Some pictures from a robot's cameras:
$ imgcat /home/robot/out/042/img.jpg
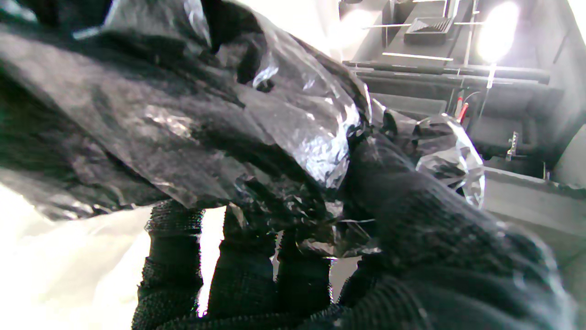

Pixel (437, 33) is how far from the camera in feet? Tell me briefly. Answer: That's 11.2 ft.
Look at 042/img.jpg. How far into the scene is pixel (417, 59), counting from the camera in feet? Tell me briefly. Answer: It's 10.9 ft away.
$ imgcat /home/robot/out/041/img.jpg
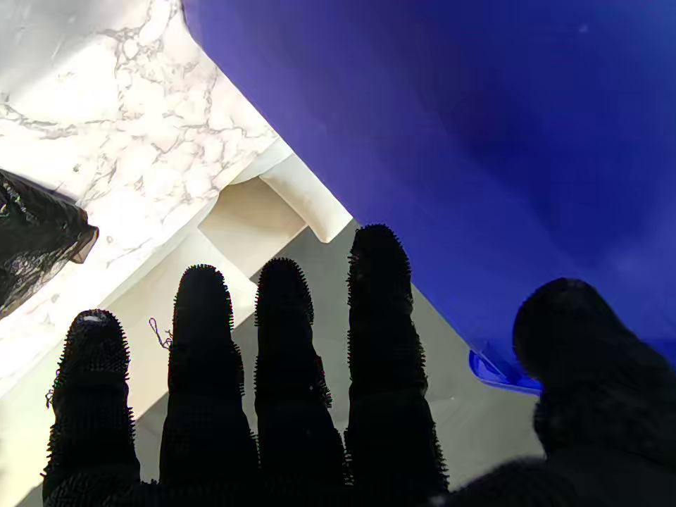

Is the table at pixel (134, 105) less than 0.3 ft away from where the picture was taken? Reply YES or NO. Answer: NO.
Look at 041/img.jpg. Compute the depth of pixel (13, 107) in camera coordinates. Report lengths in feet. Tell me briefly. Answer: I'd estimate 0.5 ft.
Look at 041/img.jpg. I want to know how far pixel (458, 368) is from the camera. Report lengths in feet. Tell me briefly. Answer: It's roughly 1.9 ft from the lens.
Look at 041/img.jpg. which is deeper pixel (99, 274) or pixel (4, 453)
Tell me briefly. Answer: Pixel (4, 453) is further.
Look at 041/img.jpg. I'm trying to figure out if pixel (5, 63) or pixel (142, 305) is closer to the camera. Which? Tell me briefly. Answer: Pretty sure it's pixel (5, 63).
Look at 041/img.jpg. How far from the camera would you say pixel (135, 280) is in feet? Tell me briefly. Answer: Estimated at 1.7 ft.
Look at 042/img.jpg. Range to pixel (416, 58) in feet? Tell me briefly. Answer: About 10.9 ft.
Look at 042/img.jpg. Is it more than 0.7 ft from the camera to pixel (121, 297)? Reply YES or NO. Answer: YES.
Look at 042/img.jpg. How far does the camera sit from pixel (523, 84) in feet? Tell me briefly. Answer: It's roughly 8.4 ft from the lens.
